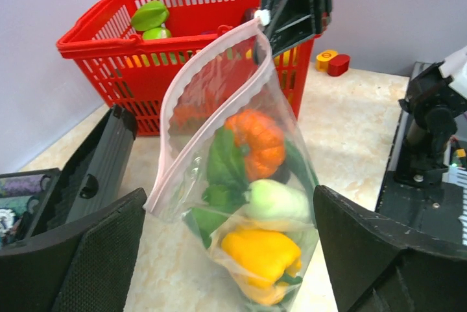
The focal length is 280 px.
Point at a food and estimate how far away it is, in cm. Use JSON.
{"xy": [262, 249], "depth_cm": 28.2}
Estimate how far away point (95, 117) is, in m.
0.734
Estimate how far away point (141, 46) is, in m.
0.444
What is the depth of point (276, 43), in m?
0.300
